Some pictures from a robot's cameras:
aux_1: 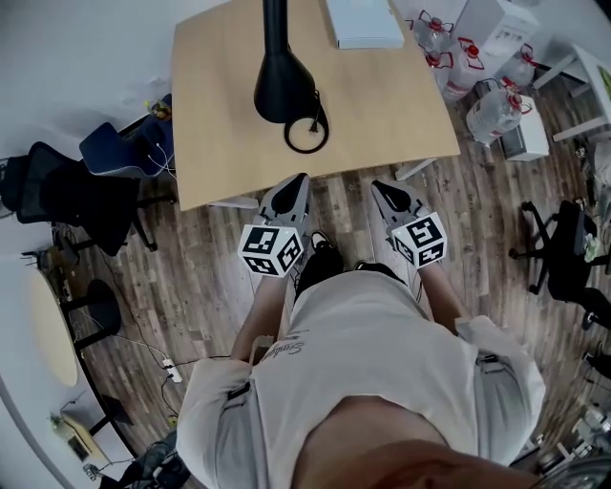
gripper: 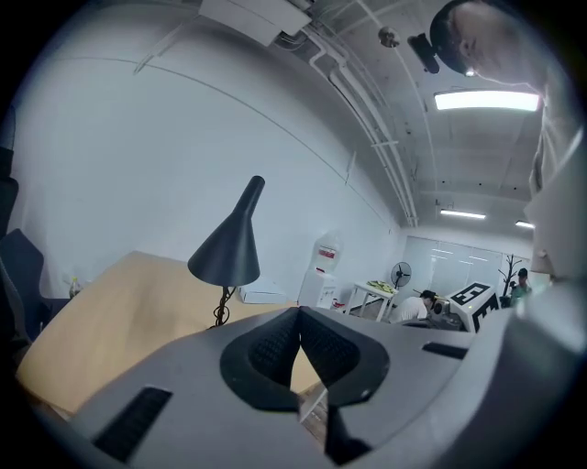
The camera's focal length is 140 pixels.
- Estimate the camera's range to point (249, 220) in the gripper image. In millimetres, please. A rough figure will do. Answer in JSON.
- {"answer_mm": 301}
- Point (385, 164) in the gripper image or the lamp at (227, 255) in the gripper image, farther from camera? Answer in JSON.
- {"answer": "point (385, 164) in the gripper image"}
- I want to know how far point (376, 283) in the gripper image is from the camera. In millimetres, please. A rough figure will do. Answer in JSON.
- {"answer_mm": 1980}
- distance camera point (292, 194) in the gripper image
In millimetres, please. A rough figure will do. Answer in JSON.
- {"answer_mm": 1338}
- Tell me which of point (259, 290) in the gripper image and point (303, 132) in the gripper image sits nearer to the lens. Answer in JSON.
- {"answer": "point (259, 290) in the gripper image"}
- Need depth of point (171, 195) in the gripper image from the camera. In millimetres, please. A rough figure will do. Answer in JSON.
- {"answer_mm": 751}
